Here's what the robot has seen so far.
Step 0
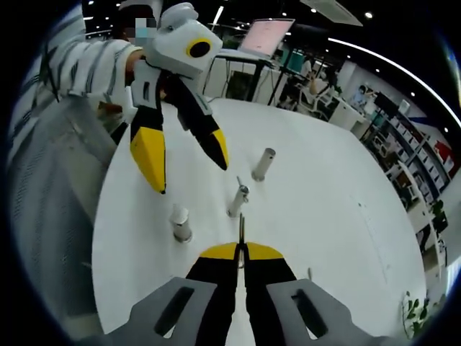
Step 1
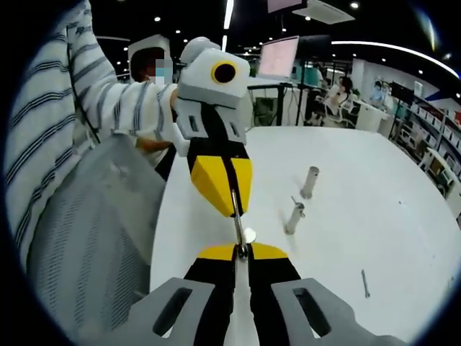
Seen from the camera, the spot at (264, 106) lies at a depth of 214.6cm.
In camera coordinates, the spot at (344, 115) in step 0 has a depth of 245.6cm.
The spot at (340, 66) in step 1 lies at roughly 329.8cm from the camera.
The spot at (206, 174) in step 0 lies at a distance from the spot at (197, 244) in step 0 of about 12.2cm.
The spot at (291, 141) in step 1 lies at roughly 47.2cm from the camera.
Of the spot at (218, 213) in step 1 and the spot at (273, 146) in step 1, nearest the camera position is the spot at (218, 213) in step 1.
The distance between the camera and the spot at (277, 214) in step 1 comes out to 25.1cm.
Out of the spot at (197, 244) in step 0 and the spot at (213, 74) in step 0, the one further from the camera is the spot at (213, 74) in step 0.
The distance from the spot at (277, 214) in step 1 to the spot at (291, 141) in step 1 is 30.7cm.
